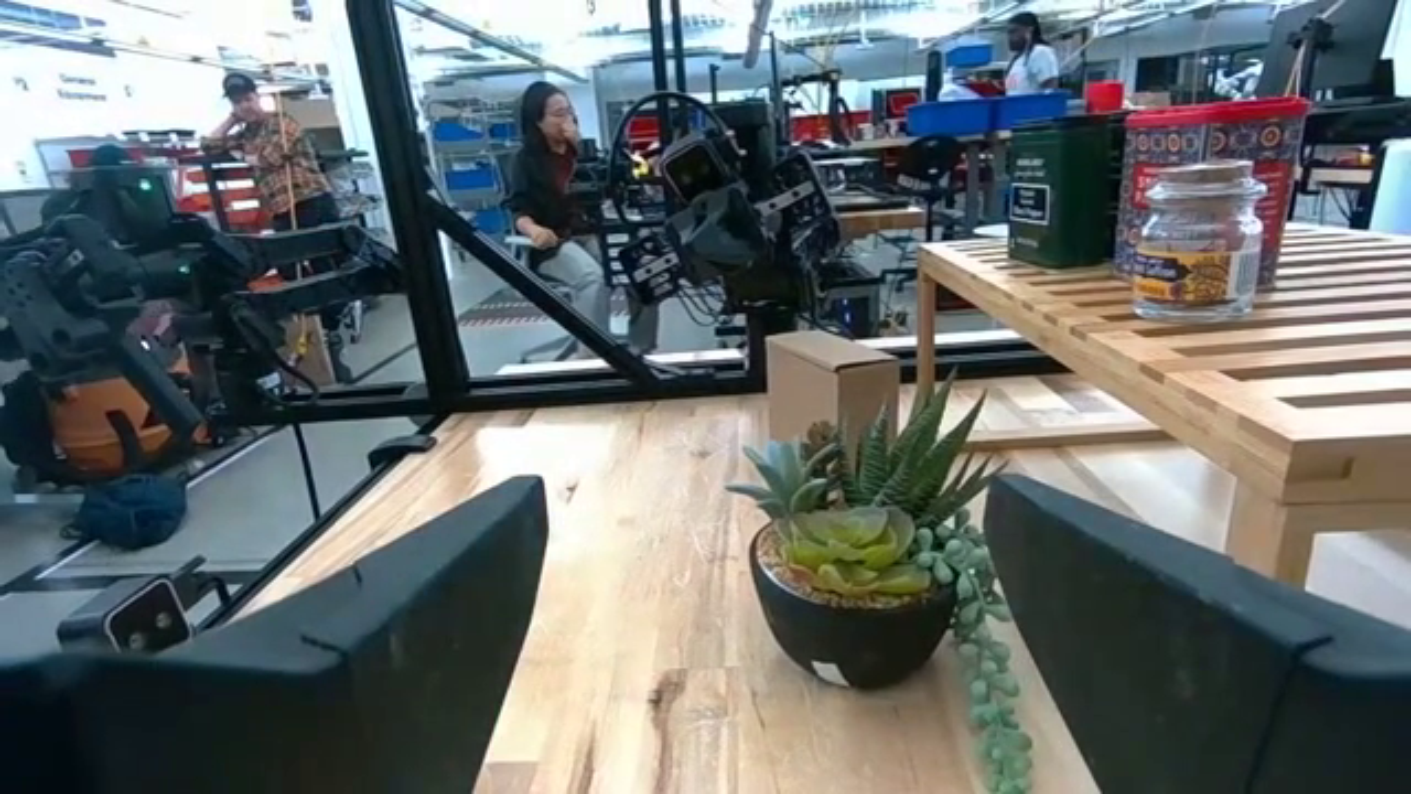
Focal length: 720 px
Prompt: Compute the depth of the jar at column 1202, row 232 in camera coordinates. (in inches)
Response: ~10.6 in

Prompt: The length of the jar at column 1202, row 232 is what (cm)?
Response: ~5.9 cm

